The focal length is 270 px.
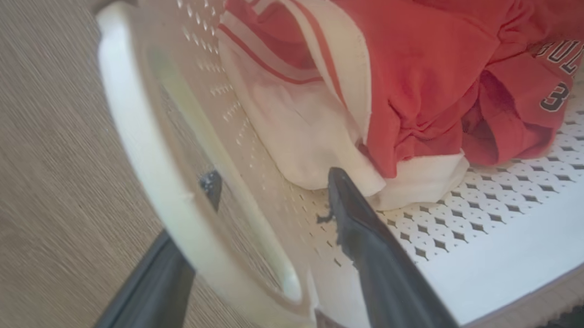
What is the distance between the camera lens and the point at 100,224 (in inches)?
9.85

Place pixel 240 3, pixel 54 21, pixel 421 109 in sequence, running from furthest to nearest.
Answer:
pixel 54 21, pixel 421 109, pixel 240 3

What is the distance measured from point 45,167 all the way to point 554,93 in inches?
15.91

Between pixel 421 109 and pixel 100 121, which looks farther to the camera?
pixel 100 121

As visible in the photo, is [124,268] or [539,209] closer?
[539,209]

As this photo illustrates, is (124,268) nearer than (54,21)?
No

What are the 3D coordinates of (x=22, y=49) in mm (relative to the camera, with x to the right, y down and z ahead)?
(-221, -94, 198)

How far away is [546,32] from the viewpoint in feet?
0.607

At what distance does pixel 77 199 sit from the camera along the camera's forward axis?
0.787 ft

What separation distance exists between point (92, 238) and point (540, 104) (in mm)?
381

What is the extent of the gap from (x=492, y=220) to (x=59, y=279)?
374 mm

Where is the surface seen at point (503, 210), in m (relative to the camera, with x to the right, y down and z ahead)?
(0.128, 0.028, 0.167)

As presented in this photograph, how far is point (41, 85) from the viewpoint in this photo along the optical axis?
0.681 feet

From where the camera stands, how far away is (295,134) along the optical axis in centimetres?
16.1

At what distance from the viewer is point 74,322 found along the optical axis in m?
0.280

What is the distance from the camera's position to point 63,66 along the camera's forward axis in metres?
0.207

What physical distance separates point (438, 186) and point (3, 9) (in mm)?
355

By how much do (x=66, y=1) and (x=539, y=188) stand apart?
0.363 meters

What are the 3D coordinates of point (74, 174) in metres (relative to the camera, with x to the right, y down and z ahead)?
(-0.196, 0.010, 0.233)

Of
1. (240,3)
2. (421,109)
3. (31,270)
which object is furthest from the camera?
(31,270)

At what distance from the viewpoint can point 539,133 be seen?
0.176 meters

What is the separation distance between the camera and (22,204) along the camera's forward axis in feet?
0.768

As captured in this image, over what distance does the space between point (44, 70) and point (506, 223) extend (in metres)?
0.352
